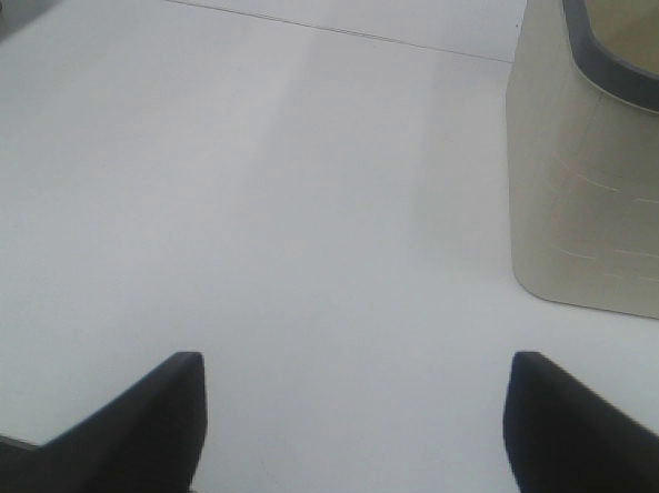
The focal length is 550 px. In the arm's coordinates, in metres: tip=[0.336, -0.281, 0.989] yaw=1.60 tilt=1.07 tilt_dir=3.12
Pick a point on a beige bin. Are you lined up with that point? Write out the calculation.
Beige bin: at (606, 212)
Spot straight below the gripper: below the picture
Gap right in the picture: about 0.175 m
Gap up in the picture: about 0.189 m
Picture right, in the arm's axes = (cos(yaw), sin(yaw)) = (cos(1.60), sin(1.60)) = (-0.029, 1.000)
Picture up, in the arm's axes = (-sin(yaw), cos(yaw)) = (-1.000, -0.029)
Move = gap right * picture right + gap up * picture up = 0.175 * (-0.029, 1.000) + 0.189 * (-1.000, -0.029) = (-0.194, 0.170) m
Target = tip + move = (0.336, -0.281) + (-0.194, 0.170) = (0.142, -0.111) m
Length of the move = sqrt((-0.194)^2 + 0.170^2) = 0.258 m
Lined up (within 0.02 m)? 0.258 >= 0.02, so no
